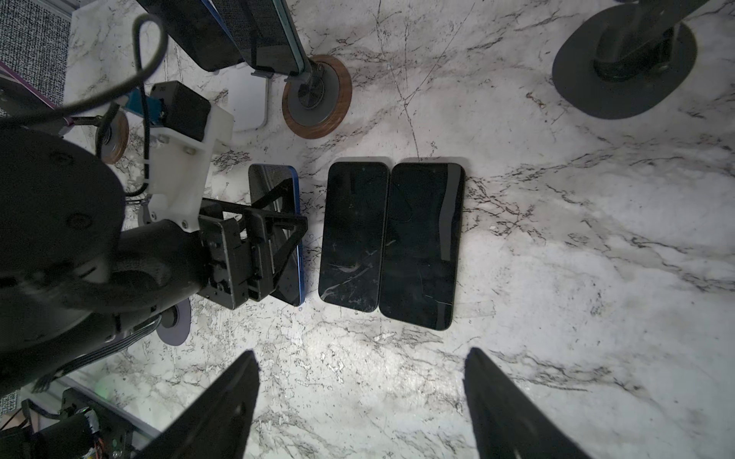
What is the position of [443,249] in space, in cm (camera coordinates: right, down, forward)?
(8.0, 2.6, 23.9)

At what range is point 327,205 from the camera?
28.9 centimetres

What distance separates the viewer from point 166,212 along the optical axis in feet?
0.63

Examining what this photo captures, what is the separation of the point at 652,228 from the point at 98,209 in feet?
1.10

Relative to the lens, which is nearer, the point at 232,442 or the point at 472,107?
the point at 232,442

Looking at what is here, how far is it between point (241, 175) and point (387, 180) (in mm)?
209

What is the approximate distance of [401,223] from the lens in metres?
0.26

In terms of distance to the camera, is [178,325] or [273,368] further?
[178,325]

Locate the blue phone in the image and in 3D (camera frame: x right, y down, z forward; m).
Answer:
(292, 186), at (-0.073, -0.035, 0.291)

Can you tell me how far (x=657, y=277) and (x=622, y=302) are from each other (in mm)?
28

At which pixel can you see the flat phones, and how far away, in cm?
(389, 238), 26.0 cm

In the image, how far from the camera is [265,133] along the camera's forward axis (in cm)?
33.9

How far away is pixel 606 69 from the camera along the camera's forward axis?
202 millimetres

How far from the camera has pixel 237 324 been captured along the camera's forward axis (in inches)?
13.31

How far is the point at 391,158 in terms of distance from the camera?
27.3 cm

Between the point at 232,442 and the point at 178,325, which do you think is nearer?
the point at 232,442

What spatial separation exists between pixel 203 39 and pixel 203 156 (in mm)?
181

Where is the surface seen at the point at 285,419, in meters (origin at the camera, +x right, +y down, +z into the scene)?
(-0.083, 0.220, 0.302)

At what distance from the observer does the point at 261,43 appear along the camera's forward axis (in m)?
0.23
